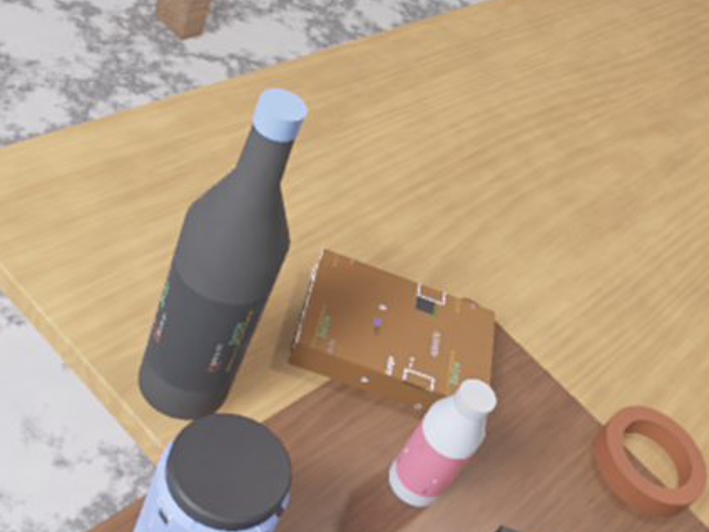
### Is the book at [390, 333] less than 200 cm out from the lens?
yep

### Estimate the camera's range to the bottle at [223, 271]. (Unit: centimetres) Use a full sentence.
In this image, the depth of the bottle at [223, 271] is roughly 65.2 cm.

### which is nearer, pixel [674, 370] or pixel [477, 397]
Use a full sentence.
From the camera's viewpoint, the closer of pixel [674, 370] and pixel [477, 397] is pixel [477, 397].

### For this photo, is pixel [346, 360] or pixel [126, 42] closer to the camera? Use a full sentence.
Of pixel [346, 360] and pixel [126, 42], nearest the camera position is pixel [346, 360].

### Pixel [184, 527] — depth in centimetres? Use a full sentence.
Pixel [184, 527] appears at a camera distance of 57.6 cm.

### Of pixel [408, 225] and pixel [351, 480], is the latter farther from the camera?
nope

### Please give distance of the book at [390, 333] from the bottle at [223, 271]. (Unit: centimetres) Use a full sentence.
The book at [390, 333] and the bottle at [223, 271] sit about 26.0 cm from each other.

